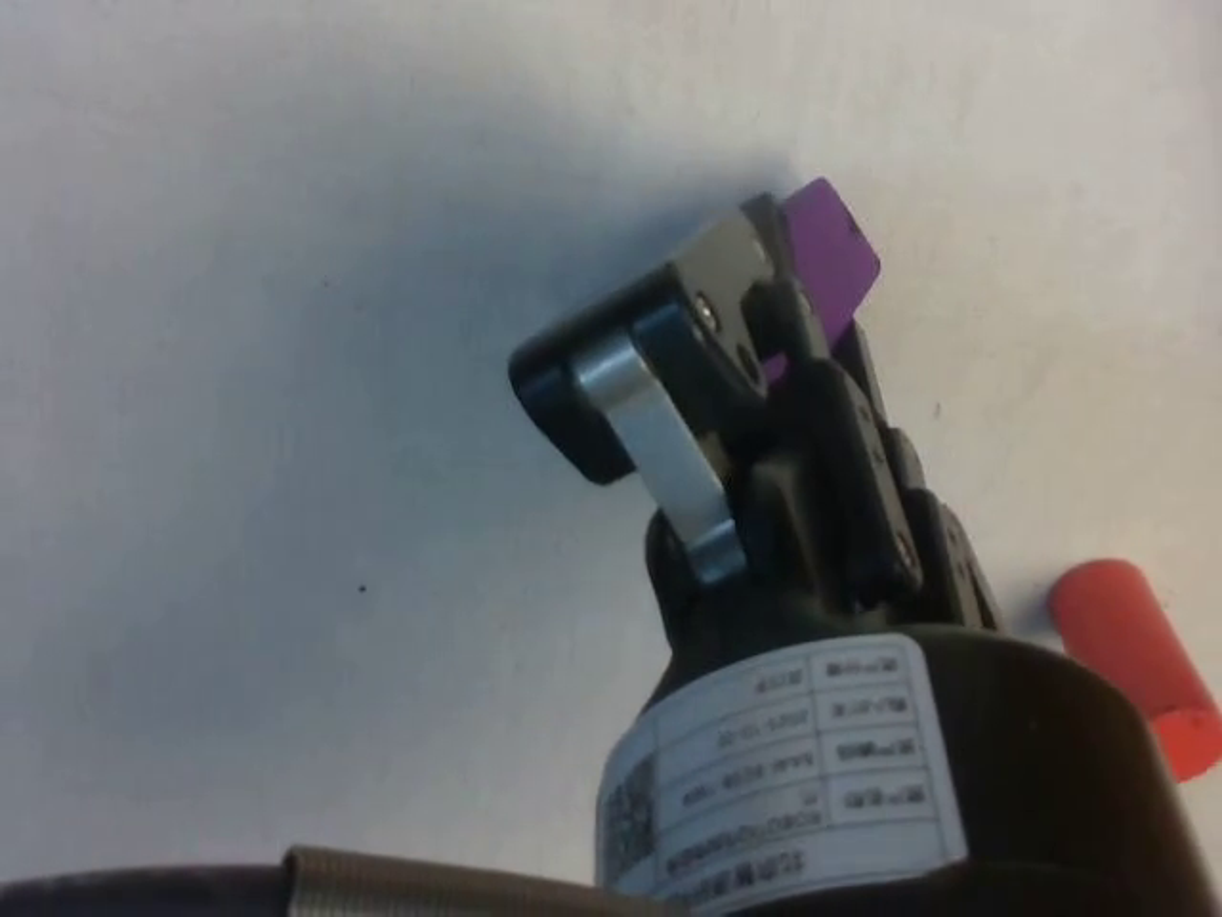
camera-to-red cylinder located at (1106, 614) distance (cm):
32.5
